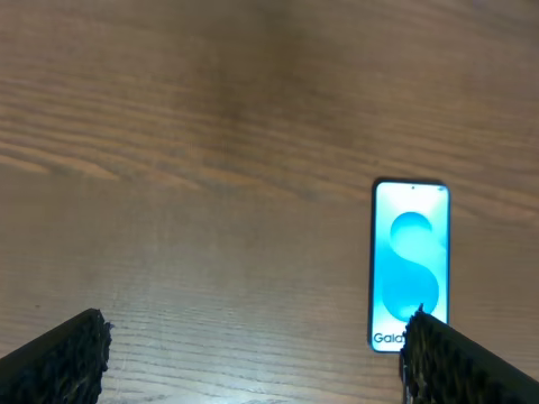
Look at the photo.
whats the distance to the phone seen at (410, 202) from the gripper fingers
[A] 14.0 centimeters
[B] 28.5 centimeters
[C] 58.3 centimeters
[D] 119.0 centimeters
[B]

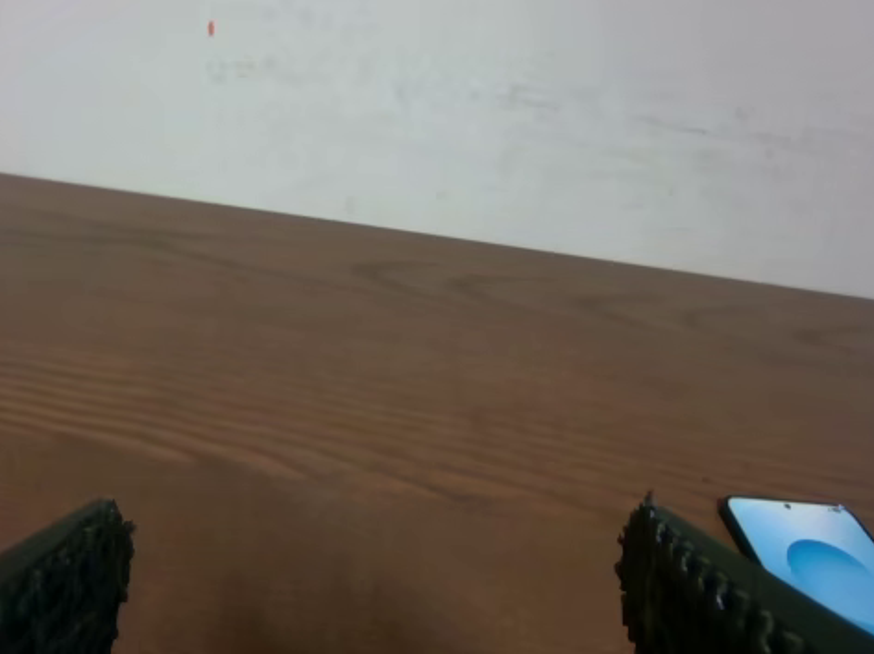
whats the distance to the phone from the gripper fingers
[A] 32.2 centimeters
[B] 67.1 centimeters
[A]

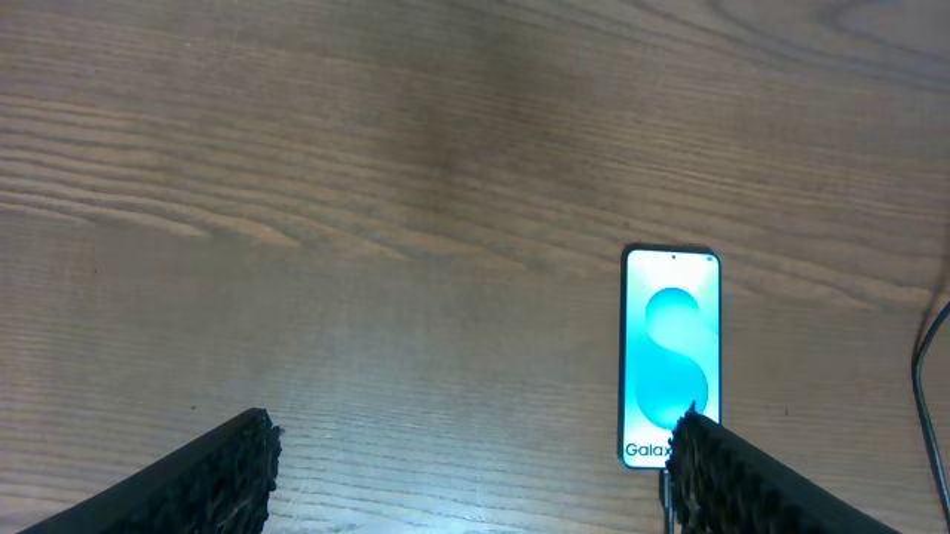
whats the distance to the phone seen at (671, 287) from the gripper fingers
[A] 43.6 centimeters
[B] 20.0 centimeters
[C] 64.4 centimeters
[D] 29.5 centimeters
[D]

